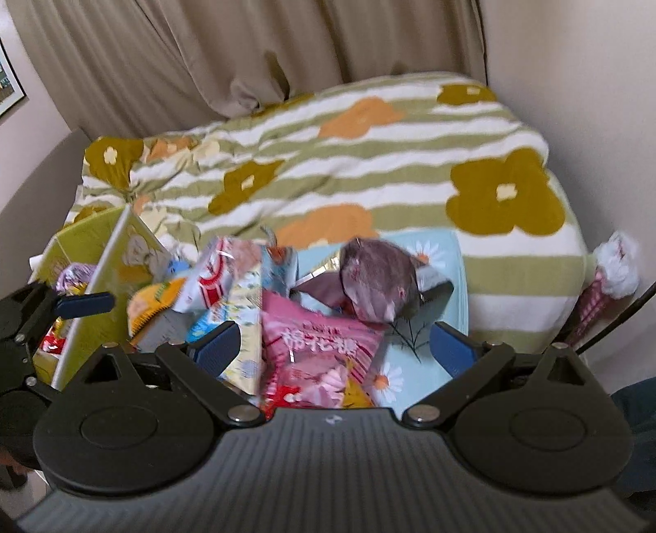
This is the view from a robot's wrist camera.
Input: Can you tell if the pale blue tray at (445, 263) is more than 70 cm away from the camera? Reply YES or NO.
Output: NO
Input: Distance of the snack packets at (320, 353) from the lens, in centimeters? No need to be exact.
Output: 22 cm
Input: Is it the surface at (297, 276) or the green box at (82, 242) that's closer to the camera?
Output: the surface at (297, 276)
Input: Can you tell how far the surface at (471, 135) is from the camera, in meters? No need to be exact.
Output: 0.70 m
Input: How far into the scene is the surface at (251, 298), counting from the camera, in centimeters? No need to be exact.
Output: 26 cm
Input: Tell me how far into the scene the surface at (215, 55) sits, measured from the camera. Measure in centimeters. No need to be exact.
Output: 101 cm
